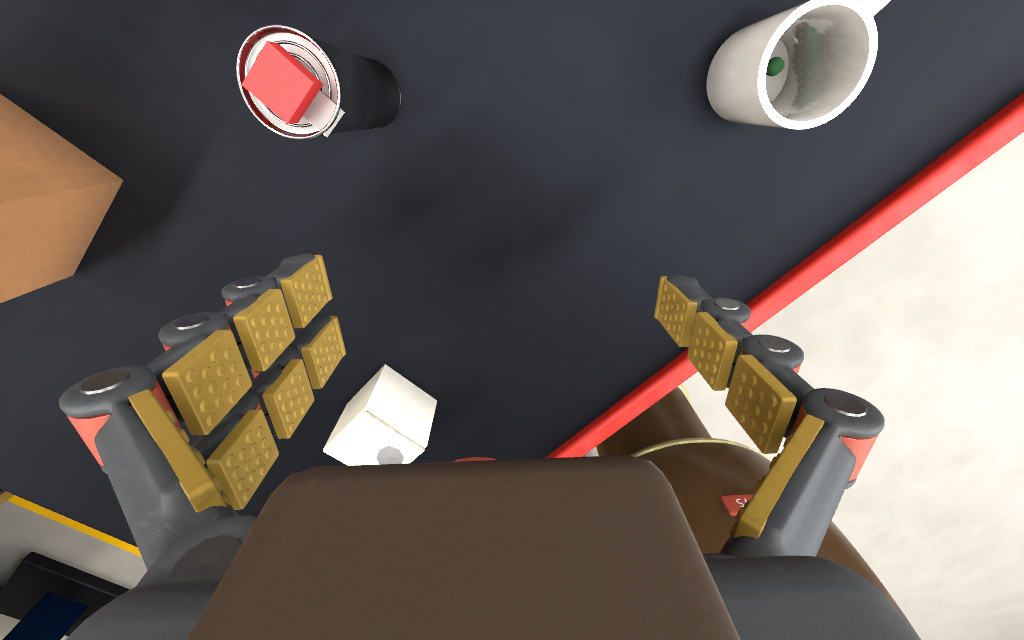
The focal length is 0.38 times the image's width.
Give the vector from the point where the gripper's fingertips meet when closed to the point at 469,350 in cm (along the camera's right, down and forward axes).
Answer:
(-3.2, 3.5, 20.1)

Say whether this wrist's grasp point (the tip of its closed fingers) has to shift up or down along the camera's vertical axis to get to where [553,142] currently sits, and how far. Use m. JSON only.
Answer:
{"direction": "up", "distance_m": 0.118}

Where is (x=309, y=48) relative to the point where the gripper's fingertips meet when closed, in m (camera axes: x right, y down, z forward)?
(-0.076, -0.103, 0.001)

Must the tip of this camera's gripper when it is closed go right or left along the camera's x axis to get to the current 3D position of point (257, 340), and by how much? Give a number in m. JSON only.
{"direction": "left", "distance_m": 0.066}

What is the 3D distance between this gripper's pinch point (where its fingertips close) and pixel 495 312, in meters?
0.185

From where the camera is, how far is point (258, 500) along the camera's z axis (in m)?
0.449

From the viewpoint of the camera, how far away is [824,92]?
0.240 m

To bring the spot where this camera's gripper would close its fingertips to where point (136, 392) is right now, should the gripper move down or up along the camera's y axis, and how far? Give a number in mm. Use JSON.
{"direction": "down", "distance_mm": 22}

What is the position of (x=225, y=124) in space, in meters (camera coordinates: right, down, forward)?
(-0.196, -0.134, 0.285)

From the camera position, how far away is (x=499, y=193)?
30.9cm

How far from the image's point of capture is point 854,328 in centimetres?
144.2

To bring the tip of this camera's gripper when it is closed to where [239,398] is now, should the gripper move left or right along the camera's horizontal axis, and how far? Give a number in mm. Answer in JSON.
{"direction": "left", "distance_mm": 65}

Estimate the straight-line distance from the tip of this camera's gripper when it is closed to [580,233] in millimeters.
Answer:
177

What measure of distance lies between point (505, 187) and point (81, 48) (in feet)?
0.925

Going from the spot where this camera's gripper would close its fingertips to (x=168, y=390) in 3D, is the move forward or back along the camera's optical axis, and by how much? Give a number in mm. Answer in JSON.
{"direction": "back", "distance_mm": 73}

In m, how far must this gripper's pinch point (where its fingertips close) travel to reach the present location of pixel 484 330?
0.194

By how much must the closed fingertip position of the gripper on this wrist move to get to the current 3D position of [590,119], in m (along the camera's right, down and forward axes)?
(0.061, -0.132, 0.120)

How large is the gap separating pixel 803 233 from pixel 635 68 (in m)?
0.186

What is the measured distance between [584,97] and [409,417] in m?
0.278

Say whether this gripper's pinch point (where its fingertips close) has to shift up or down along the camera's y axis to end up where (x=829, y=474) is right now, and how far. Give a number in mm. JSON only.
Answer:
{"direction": "down", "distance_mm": 38}
